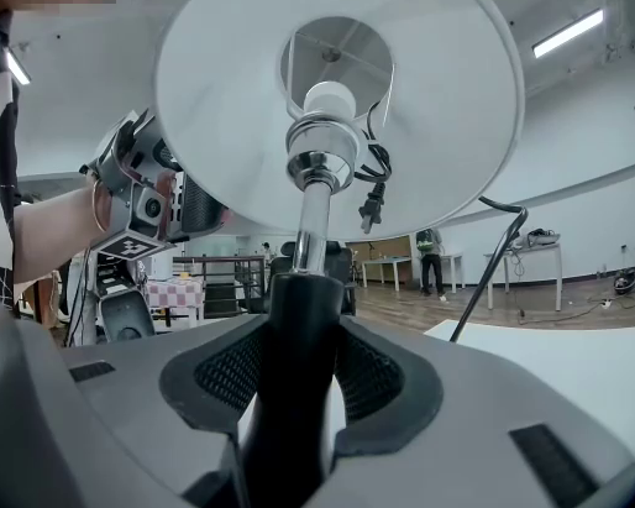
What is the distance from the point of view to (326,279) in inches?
3.59

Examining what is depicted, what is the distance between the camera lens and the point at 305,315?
0.09 meters

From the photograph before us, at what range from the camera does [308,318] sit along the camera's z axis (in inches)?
3.49

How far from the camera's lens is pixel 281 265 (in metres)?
2.02
